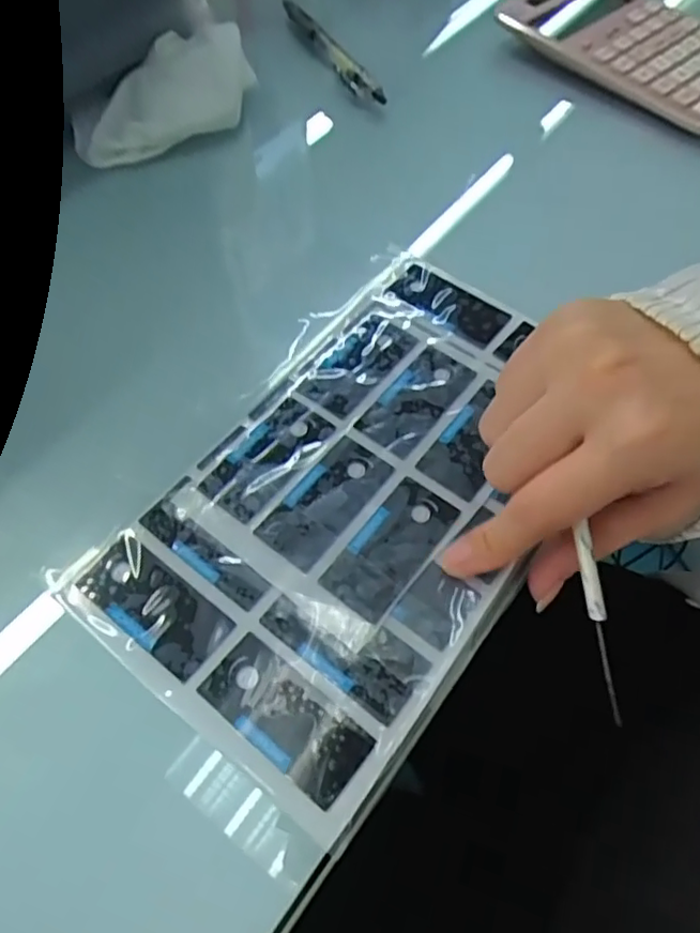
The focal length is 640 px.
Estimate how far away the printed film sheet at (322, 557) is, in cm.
26.8
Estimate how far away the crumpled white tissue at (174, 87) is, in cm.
40.0
